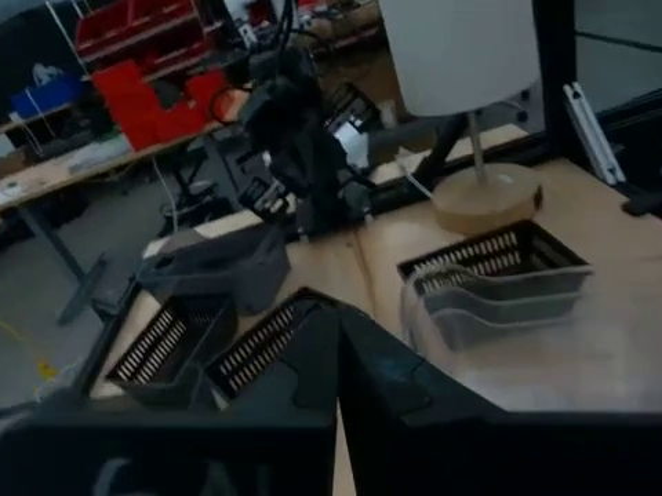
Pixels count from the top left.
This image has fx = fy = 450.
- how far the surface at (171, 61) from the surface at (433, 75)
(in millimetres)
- The distance is about 3240 millimetres.
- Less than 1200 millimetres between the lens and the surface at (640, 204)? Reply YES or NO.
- YES.
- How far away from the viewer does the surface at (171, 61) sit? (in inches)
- It's roughly 127.0 inches from the lens.
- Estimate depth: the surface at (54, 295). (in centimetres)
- It's roughly 293.1 centimetres from the lens.
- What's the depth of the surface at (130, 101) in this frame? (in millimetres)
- Close to 2011 millimetres.
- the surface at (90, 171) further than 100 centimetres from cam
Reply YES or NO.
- YES.
